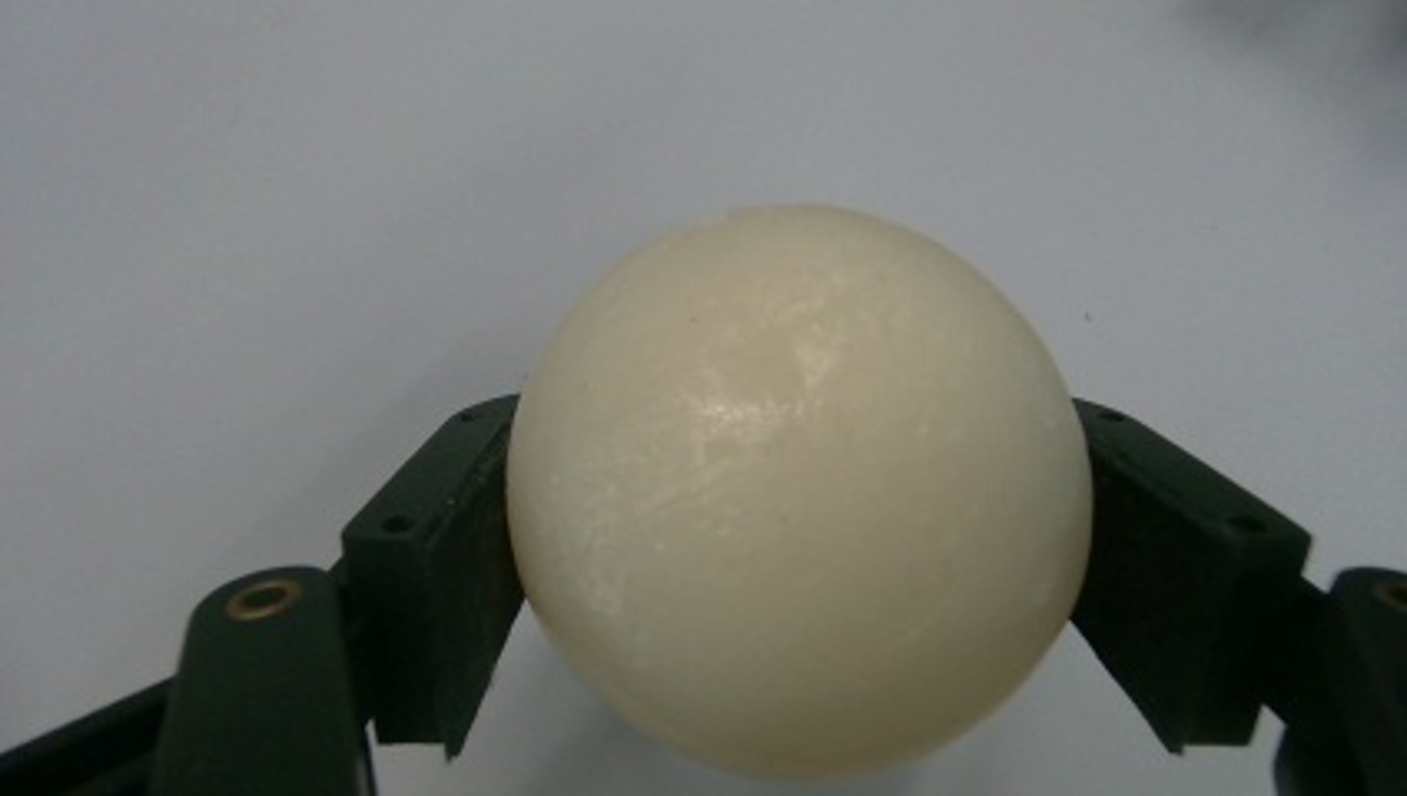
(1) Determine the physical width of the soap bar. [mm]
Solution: 57 millimeters
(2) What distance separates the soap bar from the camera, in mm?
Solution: 64 millimeters
